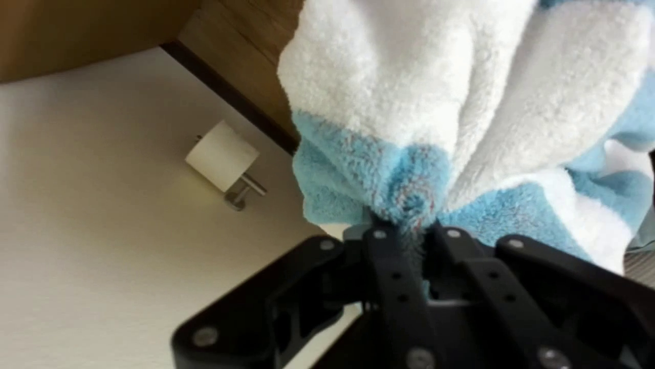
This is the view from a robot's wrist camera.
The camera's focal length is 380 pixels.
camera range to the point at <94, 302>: 508mm
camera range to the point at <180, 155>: 831mm
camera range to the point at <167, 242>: 652mm
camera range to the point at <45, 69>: 663mm
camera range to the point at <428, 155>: 134mm
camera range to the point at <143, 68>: 941mm
